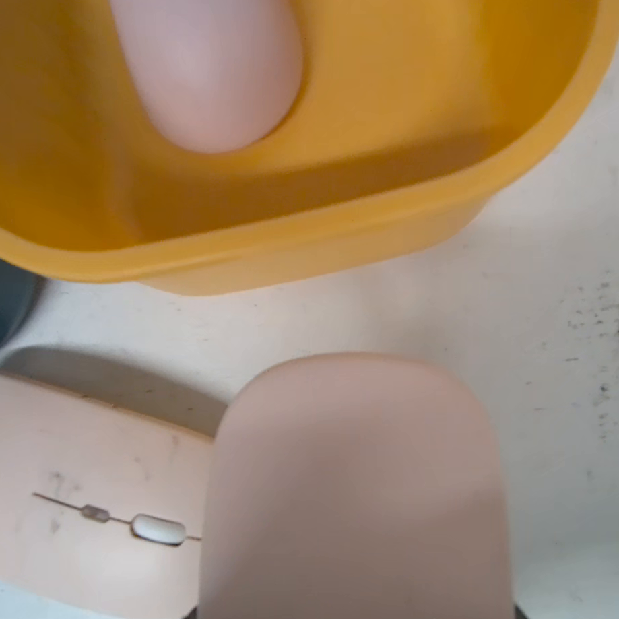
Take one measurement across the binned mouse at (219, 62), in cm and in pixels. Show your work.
Actual size ≈ 5.5 cm
Opposite edges: (126, 62), (303, 62)
Apparent size = 303 - 126 = 177 px
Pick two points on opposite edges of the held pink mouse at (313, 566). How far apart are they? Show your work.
Actual size ≈ 5.3 cm
Opposite edges: (201, 566), (510, 566)
Apparent size = 510 - 201 = 309 px
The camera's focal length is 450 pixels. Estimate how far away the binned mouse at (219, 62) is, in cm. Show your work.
Depth = focal length * actual size / apparent size = 450 * 5.5 / 177 = 14.0 cm
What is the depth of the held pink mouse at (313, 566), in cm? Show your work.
Depth = focal length * actual size / apparent size = 450 * 5.3 / 309 = 7.7 cm
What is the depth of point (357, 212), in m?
0.094
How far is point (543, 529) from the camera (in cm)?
14.9
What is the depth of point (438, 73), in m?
0.161
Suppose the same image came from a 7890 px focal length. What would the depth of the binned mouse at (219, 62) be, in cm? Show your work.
Depth = focal length * actual size / apparent size = 7890 * 5.5 / 177 = 245.2 cm
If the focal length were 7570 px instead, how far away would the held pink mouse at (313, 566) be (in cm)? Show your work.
Depth = focal length * actual size / apparent size = 7570 * 5.3 / 309 = 129.8 cm
